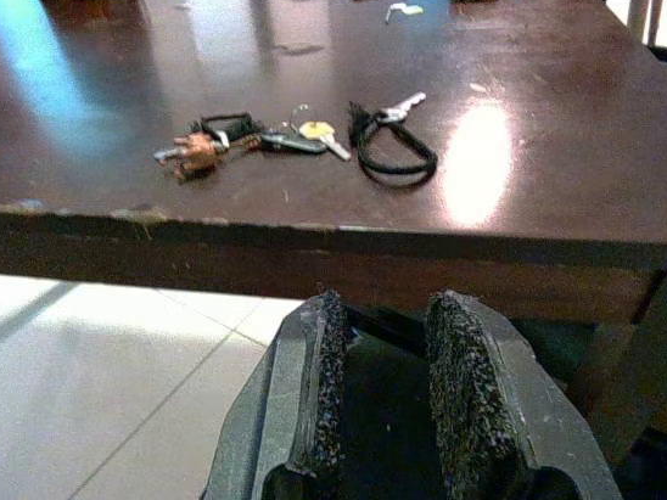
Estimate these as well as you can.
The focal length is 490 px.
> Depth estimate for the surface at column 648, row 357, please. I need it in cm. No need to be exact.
Approx. 29 cm
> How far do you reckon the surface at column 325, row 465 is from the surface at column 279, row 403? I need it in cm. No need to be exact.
Approx. 1 cm
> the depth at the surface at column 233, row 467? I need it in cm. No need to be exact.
Approx. 7 cm
